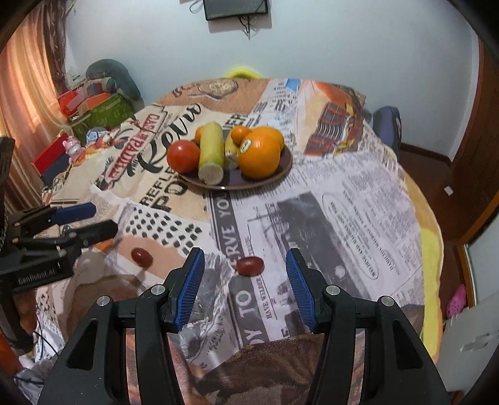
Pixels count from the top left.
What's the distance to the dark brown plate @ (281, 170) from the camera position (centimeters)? That's 28 cm.
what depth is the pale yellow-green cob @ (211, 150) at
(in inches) Somewhere near 10 in.
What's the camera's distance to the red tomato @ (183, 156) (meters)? The red tomato @ (183, 156) sits about 0.25 m away.
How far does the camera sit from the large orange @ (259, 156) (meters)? It's roughly 0.24 m from the lens.
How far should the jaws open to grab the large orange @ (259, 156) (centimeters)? Roughly 5 cm.
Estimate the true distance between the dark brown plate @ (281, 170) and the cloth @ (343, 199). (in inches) Roughly 4 in.
